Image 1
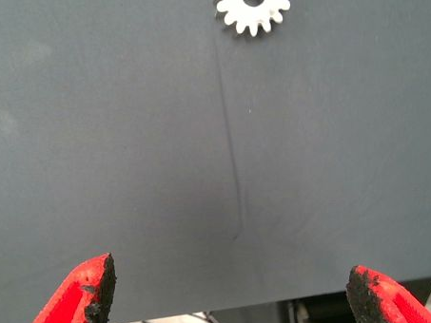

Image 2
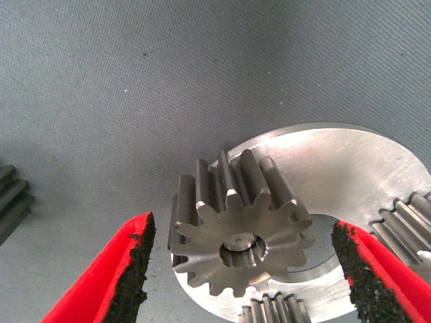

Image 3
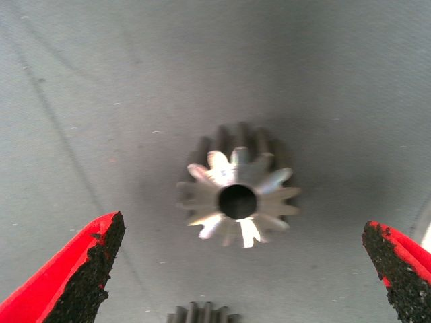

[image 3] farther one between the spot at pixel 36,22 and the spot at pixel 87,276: The spot at pixel 36,22
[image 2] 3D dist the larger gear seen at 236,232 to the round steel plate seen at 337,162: 58 mm
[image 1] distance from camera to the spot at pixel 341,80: 304 mm
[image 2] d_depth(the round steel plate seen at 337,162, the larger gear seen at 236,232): 29 mm
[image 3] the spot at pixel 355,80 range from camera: 96 mm
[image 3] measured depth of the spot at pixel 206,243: 138 mm
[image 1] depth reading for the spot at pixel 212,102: 302 mm
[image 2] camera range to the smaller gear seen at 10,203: 112 mm
